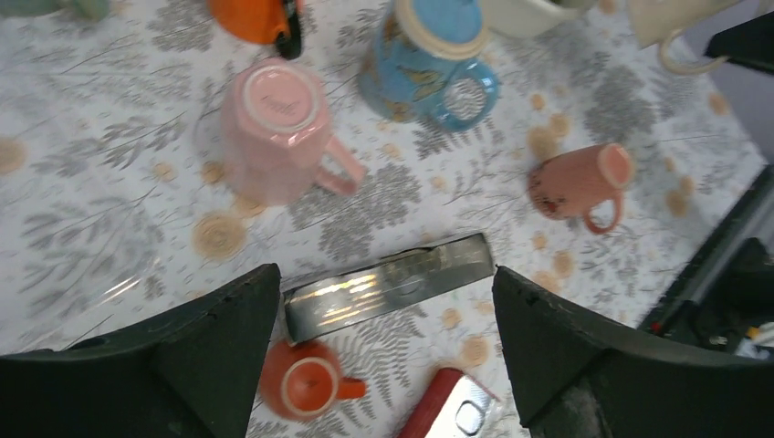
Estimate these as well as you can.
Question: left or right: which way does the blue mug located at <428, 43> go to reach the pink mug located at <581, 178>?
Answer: right

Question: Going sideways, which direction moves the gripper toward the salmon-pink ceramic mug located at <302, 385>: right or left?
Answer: left

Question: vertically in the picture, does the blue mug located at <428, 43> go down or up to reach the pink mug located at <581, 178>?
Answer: down

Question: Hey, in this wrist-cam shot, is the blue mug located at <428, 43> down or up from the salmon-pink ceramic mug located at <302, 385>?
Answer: up

